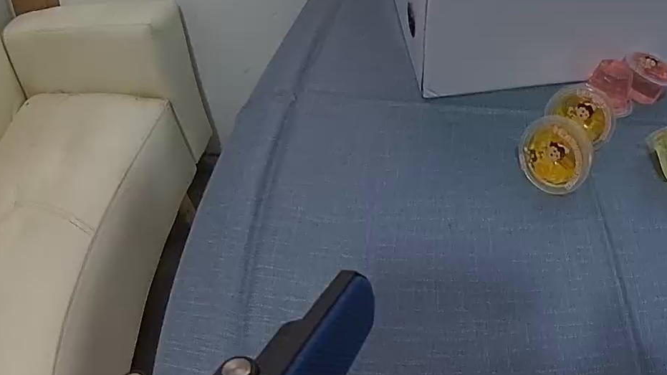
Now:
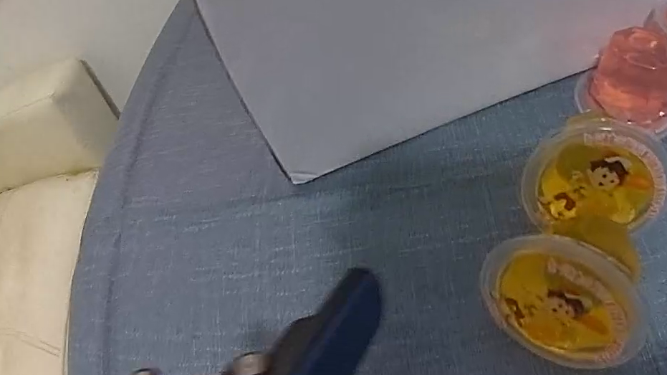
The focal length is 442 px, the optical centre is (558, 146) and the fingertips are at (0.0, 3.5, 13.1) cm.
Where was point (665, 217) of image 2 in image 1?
[610, 144]
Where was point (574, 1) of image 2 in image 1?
[584, 41]
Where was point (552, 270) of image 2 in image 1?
[555, 131]
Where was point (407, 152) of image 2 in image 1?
[488, 97]
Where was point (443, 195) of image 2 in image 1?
[504, 117]
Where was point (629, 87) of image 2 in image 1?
[603, 89]
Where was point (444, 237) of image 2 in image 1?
[502, 134]
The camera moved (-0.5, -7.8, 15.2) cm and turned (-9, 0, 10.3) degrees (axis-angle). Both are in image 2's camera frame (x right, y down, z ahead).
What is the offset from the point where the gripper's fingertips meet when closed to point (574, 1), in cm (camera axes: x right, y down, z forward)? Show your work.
Match in image 1: (584, 41)
Lens distortion: small
Corrected for the turn = (584, 41) rotated by (9, 0, -10.3) degrees = (559, -39)
Shift in y = -39 - 1 = -40 px
Pixels from centre = -39 - 146 = -185 px
Depth = (focal length * move down - pixels from centre * move ahead) / shift = (442 * (-7.8) - (-185) * 15.2) / (-40) = (-3447.6 - (-2812)) / (-40) = -635.6 / (-40) = 15.9 cm
Right of the camera: about 0.6 cm
Down from the camera: about -5.4 cm
Offset = (right, down, depth) - fingertips = (0.6, -5.4, 15.9) - (0.0, 3.5, 13.1) = (0.6, -8.9, 2.8) cm
Between the fingers? no
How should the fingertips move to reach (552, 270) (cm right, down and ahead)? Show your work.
Match in image 1: (555, 131)
Lens distortion: small
Corrected for the turn = (555, 131) rotated by (9, 0, -10.3) degrees = (546, 62)
Shift in y = 62 - 270 = -208 px
Pixels from centre = 62 - 146 = -84 px
Depth = (focal length * move down - pixels from centre * move ahead) / shift = (442 * (-7.8) - (-84) * 15.2) / (-208) = (-3447.6 - (-1276.8)) / (-208) = -2170.8 / (-208) = 10.4 cm
Right of the camera = (x - centre x) * depth / focal length = (552 - 558) * 10.4 / 442 = -0.1 cm
Down from the camera = (y - centre y) * depth / focal length = (270 - 146) * 10.4 / 442 = 2.9 cm
Offset = (right, down, depth) - fingertips = (-0.1, 2.9, 10.4) - (0.0, 3.5, 13.1) = (-0.1, -0.6, -2.7) cm
Between the fingers? maybe
